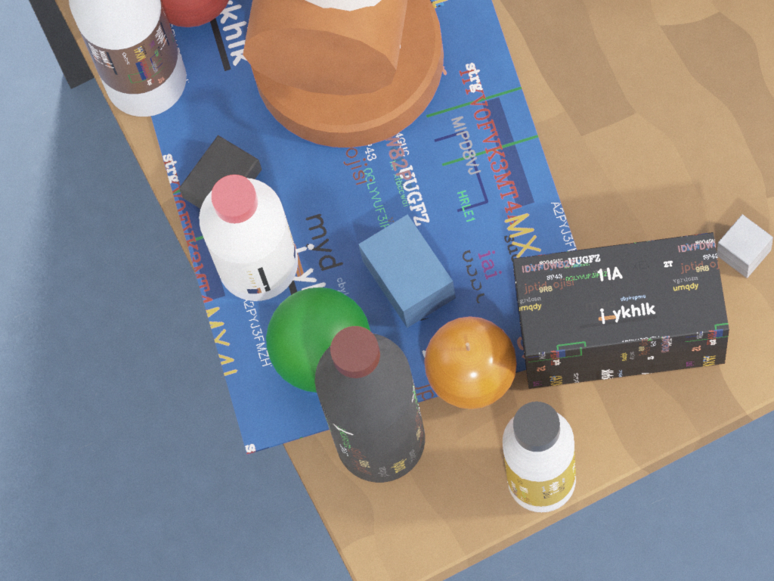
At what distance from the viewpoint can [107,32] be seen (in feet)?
5.850

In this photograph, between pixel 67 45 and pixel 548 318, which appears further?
pixel 67 45

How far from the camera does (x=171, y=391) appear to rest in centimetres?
257.3

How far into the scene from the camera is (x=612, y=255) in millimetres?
1770

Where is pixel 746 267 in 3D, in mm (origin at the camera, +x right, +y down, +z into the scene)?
(249, -16, 1819)

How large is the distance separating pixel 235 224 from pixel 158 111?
0.187 meters

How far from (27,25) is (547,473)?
1.189 metres

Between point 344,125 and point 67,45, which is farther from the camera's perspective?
point 67,45

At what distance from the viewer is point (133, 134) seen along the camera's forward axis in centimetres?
191.3

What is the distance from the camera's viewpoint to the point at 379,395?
166.2cm

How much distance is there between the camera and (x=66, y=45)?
261.1 cm

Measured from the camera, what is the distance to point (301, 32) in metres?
1.741

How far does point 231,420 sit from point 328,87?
31.22 inches

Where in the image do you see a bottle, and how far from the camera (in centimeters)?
[249, 238], 176.6 centimeters

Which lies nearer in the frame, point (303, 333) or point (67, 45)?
point (303, 333)

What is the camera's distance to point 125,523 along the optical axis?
2.531 m

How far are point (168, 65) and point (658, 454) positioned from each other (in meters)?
0.441

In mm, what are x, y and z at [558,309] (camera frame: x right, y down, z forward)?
(115, 13, 1759)
